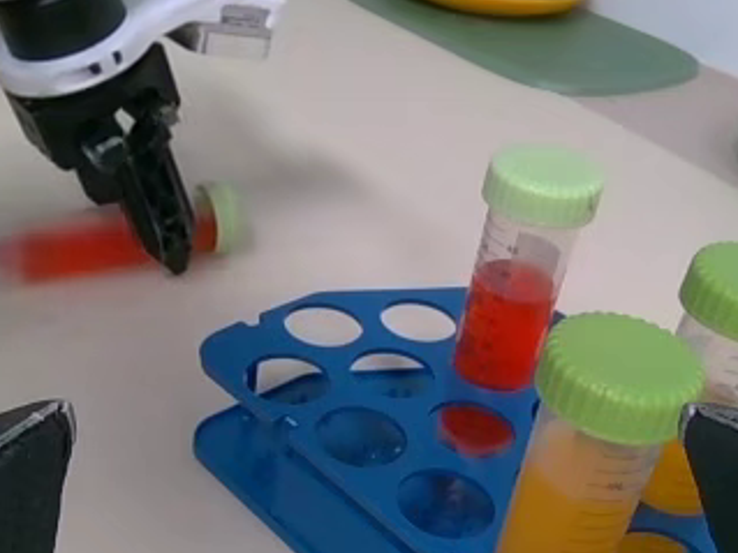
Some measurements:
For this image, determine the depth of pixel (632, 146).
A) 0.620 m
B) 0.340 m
A
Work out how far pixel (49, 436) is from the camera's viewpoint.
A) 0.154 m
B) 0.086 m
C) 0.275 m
B
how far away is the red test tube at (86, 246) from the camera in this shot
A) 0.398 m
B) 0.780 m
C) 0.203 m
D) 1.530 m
A
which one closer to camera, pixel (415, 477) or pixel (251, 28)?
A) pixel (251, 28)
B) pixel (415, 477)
B
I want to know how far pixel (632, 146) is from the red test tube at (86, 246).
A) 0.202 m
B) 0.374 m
B
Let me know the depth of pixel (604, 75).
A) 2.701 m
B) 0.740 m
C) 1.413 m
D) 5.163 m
B
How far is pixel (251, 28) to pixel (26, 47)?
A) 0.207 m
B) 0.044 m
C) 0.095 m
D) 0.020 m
C
